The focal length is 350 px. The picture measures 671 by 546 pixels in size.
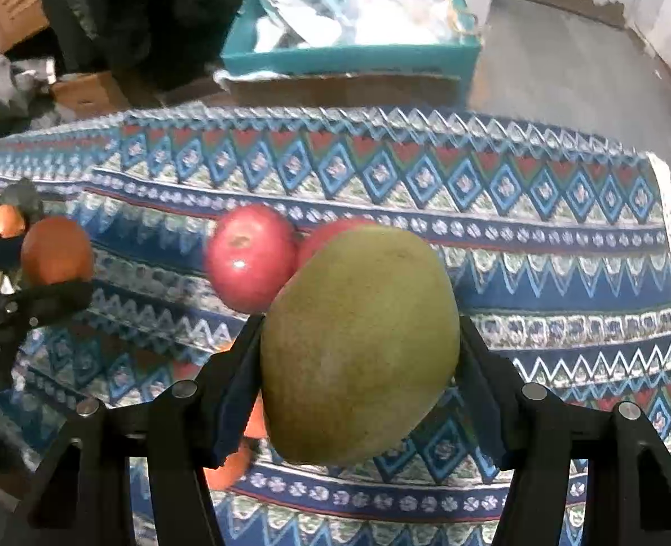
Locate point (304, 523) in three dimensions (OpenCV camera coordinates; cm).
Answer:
(-2.3, 16.8, 18.7)

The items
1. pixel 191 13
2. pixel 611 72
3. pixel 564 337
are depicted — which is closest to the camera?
pixel 564 337

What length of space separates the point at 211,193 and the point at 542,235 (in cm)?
28.6

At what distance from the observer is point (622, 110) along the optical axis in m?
0.725

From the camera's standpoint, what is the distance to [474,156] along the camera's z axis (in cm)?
26.5

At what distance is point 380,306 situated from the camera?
86 mm

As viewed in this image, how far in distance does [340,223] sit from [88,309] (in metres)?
0.236

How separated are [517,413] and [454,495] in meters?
0.173

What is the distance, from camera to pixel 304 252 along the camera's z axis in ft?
0.696

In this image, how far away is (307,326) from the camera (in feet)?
0.292

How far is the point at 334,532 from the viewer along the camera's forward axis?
18.2cm

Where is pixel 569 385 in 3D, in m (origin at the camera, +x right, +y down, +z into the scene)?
(0.168, 0.088, 0.204)

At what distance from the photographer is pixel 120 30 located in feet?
1.329

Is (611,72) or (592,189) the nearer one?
(592,189)

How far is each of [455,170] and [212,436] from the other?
26.6 centimetres

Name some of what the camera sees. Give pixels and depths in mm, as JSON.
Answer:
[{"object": "mango", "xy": [360, 344], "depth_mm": 84}]

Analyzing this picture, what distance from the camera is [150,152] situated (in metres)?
0.301
